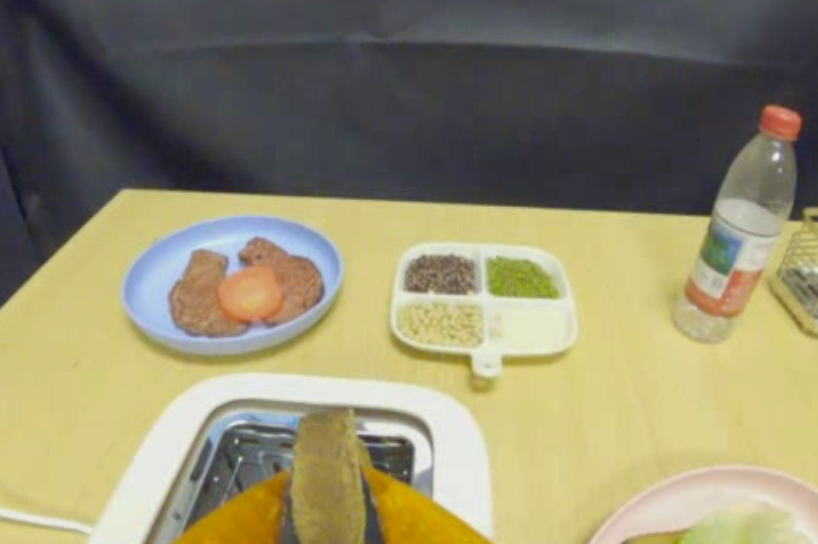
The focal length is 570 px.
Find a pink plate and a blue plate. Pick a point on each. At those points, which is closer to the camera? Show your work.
Pink plate: at (689, 495), depth ≈ 27.1 cm
Blue plate: at (234, 230), depth ≈ 58.2 cm
Comparison: 27.1 < 58.2
Answer: pink plate
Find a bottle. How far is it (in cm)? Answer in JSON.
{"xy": [760, 177], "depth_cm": 35.0}
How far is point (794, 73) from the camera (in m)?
0.616
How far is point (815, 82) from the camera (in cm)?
61.3
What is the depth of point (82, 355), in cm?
43.0
